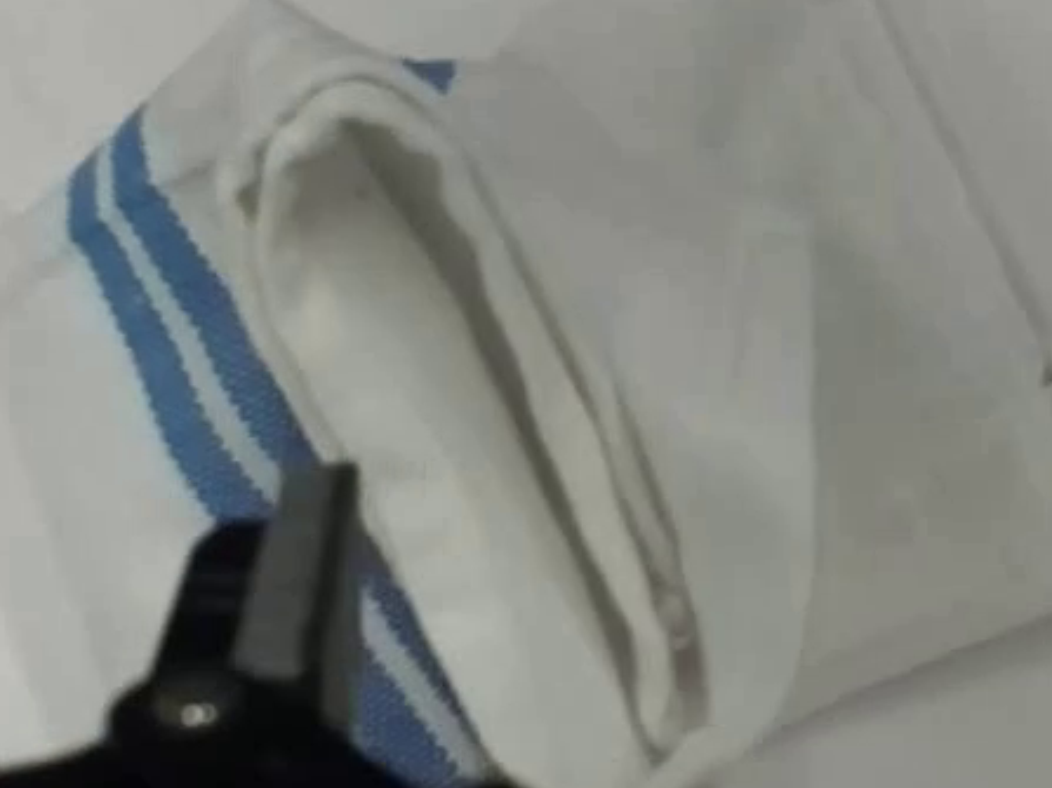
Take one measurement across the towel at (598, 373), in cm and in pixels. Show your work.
Real size ≈ 19.3 cm
Edges: (42, 514), (1014, 268)
Apparent size = √((1014 − 42)² + (514 − 268)²) = 1003 px
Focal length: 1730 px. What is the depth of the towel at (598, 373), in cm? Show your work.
Depth = focal length × real size / apparent size = 1730 × 19.3 / 1003 = 33.3 cm
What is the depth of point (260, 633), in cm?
12.8
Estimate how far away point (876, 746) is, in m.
0.313
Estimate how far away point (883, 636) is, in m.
0.314
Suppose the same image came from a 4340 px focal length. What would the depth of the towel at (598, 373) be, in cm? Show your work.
Depth = focal length × real size / apparent size = 4340 × 19.3 / 1003 = 83.5 cm
